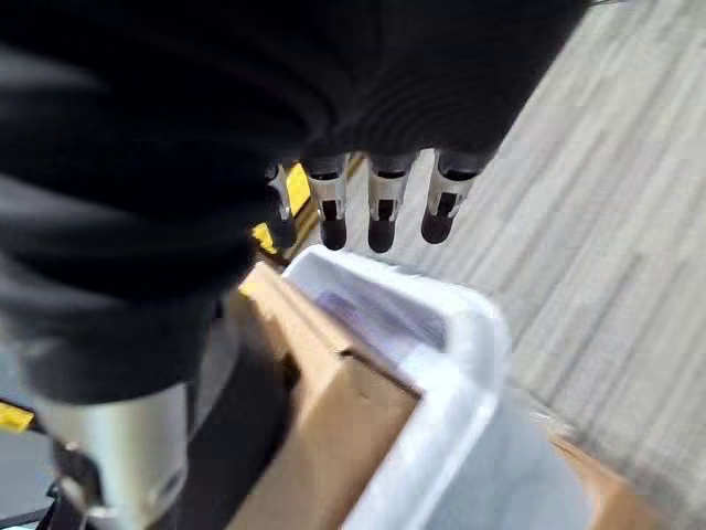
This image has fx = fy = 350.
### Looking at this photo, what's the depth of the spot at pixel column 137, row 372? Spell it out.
five centimetres

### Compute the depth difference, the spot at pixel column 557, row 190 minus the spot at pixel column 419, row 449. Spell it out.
sixty-six centimetres

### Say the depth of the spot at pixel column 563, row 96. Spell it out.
ninety-nine centimetres

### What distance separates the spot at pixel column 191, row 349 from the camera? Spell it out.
six centimetres

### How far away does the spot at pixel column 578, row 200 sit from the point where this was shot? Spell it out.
eighty centimetres

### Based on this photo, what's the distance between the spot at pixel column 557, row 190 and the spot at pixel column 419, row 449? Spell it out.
eighty-nine centimetres

